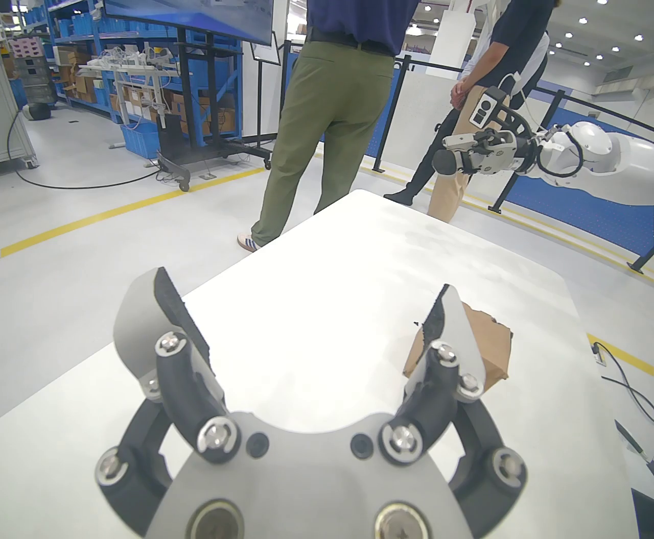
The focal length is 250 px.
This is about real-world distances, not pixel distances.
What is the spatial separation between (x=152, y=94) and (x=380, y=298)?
10.039 feet

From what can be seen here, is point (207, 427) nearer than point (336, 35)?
Yes

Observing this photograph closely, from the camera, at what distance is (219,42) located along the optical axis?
2055mm

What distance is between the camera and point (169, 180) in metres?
2.020

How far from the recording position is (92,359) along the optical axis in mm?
241

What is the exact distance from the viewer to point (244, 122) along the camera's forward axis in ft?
9.665

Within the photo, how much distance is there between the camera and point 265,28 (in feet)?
6.621

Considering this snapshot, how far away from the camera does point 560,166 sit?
37.8 cm

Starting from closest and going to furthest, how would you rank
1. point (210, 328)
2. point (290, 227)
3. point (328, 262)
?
point (210, 328) < point (328, 262) < point (290, 227)

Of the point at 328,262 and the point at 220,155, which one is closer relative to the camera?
the point at 328,262

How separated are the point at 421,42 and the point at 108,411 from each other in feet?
18.103

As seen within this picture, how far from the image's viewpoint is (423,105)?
2522 millimetres

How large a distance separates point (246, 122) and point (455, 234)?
10.316 feet

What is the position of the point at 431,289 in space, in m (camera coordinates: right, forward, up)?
(0.217, 0.442, -0.029)

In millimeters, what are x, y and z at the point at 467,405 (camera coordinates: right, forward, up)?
(51, 77, -43)

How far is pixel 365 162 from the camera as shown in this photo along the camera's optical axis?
10.328 ft

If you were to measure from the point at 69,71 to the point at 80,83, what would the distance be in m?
0.361

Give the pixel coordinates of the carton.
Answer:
[490, 346]
